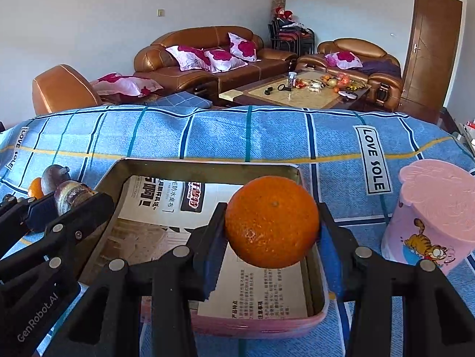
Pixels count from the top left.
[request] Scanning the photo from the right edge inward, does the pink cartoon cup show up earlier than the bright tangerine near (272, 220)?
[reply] yes
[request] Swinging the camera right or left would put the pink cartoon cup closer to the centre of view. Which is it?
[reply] right
